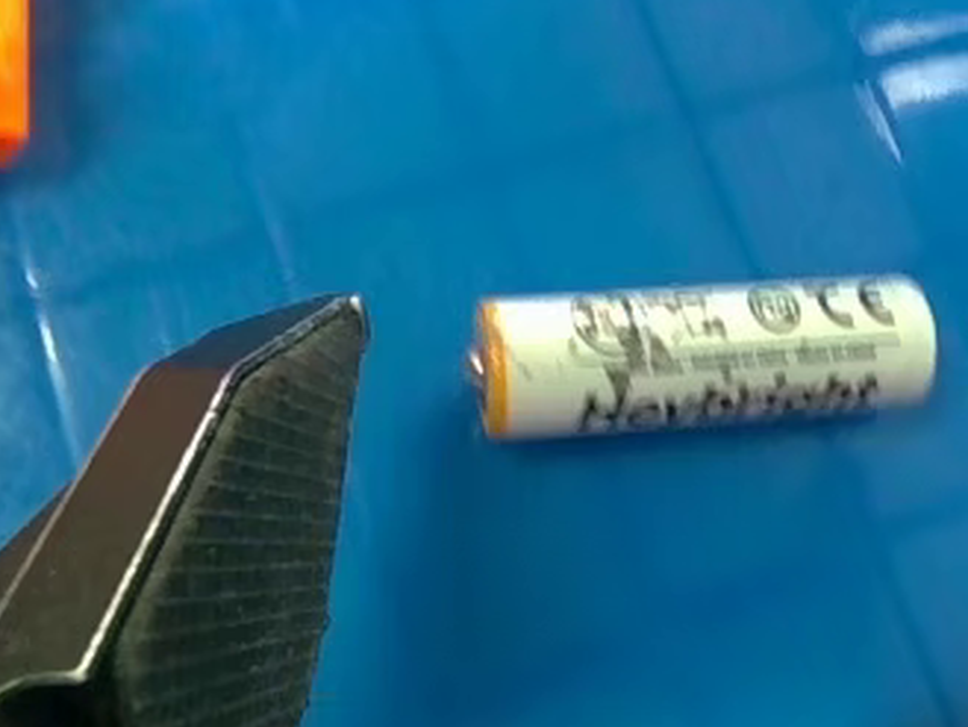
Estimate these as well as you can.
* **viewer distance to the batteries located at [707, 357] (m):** 0.11
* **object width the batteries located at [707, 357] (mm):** 14
